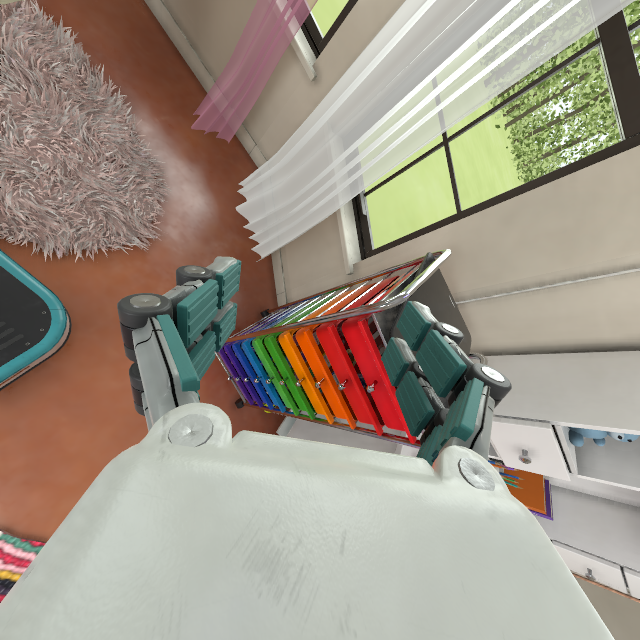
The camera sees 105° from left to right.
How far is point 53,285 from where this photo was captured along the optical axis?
0.803 meters

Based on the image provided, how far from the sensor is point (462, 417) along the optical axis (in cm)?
7.2

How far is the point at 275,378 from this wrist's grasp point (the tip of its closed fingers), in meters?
0.648

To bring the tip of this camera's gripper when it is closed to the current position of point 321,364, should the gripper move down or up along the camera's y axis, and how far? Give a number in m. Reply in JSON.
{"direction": "down", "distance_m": 0.104}

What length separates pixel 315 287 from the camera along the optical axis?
1.156m

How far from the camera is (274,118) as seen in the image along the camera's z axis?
121.2cm

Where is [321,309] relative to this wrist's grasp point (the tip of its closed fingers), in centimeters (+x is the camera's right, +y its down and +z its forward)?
(0.5, -3.3, 60.4)

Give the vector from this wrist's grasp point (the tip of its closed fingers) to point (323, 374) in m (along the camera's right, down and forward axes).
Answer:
(0.010, 0.136, 0.457)

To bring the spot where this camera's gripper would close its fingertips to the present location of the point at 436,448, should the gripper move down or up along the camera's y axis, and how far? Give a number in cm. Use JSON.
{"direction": "down", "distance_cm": 4.0}

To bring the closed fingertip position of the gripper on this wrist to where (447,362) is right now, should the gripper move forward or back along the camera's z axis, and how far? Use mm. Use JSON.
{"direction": "back", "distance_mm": 45}

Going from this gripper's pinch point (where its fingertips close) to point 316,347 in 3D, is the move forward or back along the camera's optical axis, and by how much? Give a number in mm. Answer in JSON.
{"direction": "forward", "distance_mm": 416}

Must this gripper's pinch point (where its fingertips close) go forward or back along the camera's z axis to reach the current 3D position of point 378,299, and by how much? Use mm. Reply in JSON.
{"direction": "forward", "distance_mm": 399}

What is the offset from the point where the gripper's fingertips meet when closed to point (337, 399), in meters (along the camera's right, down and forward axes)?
(0.044, 0.194, 0.443)

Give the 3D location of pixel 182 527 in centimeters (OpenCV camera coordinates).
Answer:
(-1.9, 2.9, 3.4)

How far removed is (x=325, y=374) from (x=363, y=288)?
0.326 metres

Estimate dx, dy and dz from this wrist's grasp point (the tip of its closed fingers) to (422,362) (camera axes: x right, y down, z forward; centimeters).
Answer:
(5.2, 2.1, -2.7)

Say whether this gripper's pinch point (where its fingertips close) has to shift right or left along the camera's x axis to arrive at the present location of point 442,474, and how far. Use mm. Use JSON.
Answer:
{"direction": "right", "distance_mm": 28}

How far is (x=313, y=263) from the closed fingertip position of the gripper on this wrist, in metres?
1.044

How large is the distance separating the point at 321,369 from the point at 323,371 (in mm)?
27

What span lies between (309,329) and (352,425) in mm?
268
